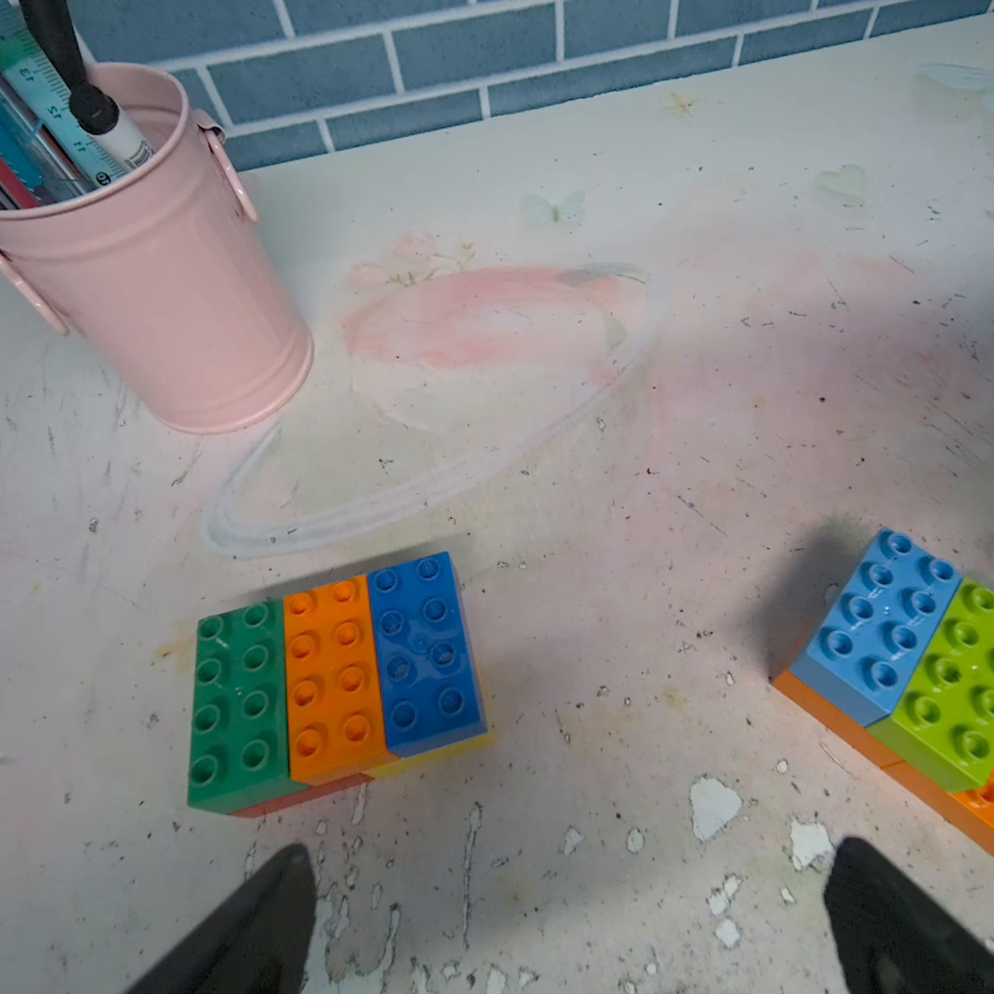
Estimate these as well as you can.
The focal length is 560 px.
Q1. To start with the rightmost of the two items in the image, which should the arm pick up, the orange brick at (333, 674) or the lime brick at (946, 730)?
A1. The lime brick

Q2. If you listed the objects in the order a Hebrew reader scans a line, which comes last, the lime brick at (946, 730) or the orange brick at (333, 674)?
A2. The orange brick

